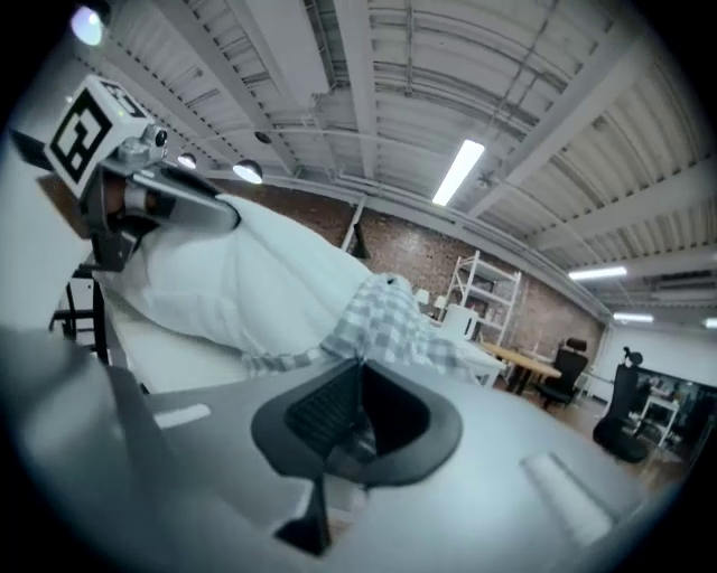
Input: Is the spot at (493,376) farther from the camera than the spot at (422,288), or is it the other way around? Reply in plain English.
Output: I think the spot at (422,288).
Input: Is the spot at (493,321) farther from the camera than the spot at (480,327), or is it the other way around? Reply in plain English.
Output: I think the spot at (480,327).
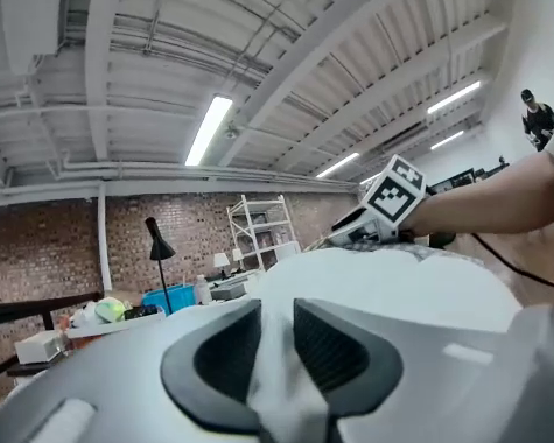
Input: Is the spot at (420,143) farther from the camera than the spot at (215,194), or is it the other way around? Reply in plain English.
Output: I think the spot at (420,143).
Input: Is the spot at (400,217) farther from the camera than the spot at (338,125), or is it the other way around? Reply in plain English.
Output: I think the spot at (338,125).
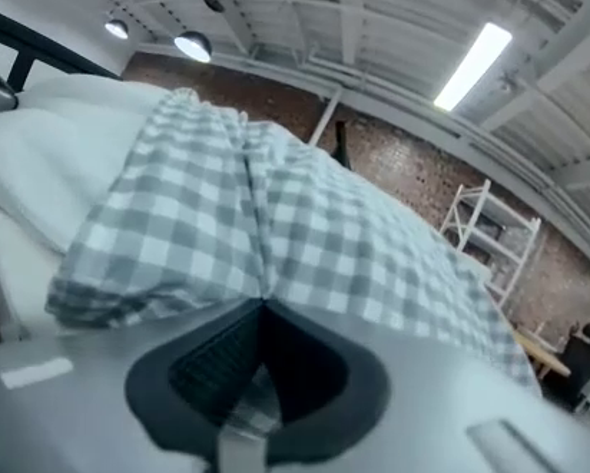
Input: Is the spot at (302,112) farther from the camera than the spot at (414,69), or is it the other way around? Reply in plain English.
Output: I think the spot at (302,112).
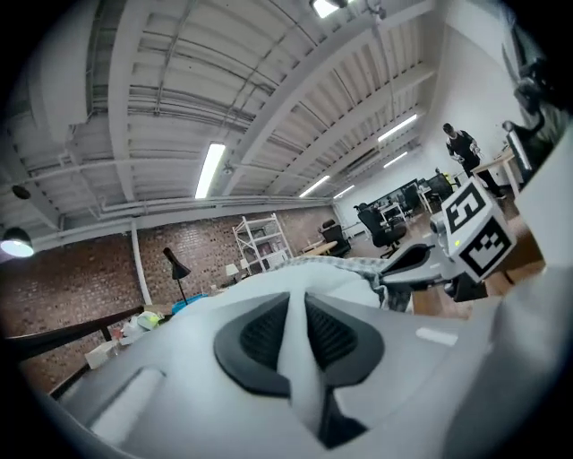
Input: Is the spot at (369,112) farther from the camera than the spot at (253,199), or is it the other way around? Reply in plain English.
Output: I think the spot at (253,199).
